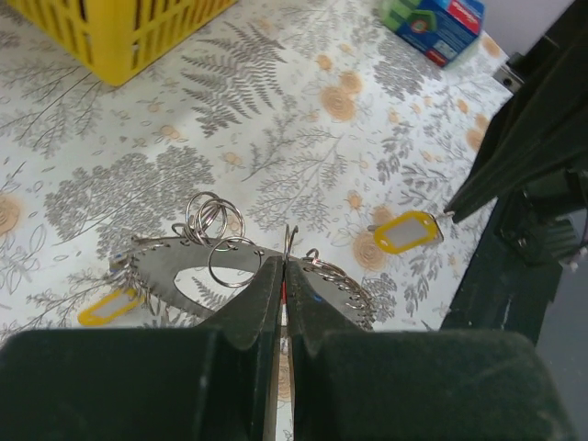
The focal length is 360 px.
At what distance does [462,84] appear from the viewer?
0.522 m

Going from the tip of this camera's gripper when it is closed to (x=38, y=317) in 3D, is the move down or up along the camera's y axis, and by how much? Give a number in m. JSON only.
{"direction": "down", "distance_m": 0.044}

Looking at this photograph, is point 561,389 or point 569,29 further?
point 561,389

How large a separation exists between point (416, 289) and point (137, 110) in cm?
31.7

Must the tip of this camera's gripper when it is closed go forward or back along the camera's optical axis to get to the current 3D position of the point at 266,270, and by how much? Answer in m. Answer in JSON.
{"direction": "back", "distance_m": 0.023}

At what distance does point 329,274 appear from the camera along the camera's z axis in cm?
16.6

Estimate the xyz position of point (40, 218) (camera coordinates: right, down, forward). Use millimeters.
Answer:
(-177, -4, 256)

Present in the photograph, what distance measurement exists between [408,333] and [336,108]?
39.9 centimetres

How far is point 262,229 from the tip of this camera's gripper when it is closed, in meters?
0.175

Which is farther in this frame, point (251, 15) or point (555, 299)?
point (555, 299)

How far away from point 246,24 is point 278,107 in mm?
106

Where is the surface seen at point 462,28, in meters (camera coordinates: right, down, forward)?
(0.224, -0.250, 0.454)

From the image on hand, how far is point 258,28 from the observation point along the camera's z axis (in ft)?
1.300

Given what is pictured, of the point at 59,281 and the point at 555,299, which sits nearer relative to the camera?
the point at 59,281

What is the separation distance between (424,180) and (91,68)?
358 millimetres

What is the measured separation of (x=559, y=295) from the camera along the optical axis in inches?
18.12

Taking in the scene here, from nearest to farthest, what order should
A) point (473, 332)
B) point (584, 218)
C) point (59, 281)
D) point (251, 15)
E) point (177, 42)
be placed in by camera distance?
point (473, 332)
point (59, 281)
point (177, 42)
point (251, 15)
point (584, 218)

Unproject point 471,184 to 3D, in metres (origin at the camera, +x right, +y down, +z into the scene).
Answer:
(0.099, -0.021, 0.191)

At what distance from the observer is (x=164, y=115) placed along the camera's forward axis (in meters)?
0.319

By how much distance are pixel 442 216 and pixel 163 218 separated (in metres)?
0.309

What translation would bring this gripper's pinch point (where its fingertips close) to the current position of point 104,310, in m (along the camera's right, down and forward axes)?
(-0.128, 0.044, 0.104)

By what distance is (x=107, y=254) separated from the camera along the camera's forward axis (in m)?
0.266

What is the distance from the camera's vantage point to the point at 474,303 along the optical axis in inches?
15.68

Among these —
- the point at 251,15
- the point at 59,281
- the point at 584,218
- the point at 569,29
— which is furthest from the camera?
the point at 584,218

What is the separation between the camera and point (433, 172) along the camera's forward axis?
0.437 metres

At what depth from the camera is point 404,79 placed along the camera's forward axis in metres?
0.471
